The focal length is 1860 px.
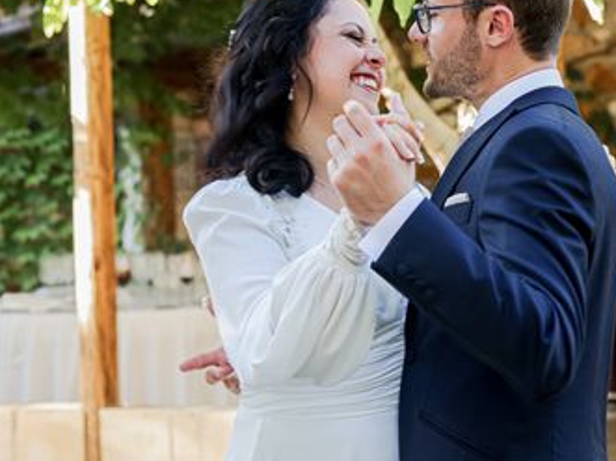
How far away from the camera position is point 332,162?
1.85 metres

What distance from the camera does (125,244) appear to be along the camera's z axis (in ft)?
38.0

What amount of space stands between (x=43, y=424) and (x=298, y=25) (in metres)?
4.74

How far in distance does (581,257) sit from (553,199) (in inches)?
2.6

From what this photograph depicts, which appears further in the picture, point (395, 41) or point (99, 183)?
point (395, 41)

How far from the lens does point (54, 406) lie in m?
6.88

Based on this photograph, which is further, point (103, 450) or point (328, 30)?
point (103, 450)

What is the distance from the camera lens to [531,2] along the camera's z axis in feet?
6.58

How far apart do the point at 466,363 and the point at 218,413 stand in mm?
4581

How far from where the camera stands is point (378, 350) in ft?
7.16

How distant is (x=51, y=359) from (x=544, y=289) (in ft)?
20.6

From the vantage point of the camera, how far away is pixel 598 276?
1973 mm

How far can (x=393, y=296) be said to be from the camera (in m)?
2.15

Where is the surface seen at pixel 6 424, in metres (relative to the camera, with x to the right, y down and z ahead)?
(-1.11, 0.72, 6.92)

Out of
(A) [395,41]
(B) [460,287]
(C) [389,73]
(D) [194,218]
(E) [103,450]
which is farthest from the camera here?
(A) [395,41]

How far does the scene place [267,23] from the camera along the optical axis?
2.33 meters

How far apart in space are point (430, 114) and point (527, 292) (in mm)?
3148

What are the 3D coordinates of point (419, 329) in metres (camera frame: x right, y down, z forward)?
(0.12, 0.11, 2.01)

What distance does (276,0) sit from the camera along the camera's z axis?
2.34 metres

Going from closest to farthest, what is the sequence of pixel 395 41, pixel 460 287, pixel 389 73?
pixel 460 287 → pixel 389 73 → pixel 395 41

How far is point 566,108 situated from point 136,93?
7.83 m

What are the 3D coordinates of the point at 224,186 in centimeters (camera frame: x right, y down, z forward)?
(-10, -5, 222)

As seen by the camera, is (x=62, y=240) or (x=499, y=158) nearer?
(x=499, y=158)
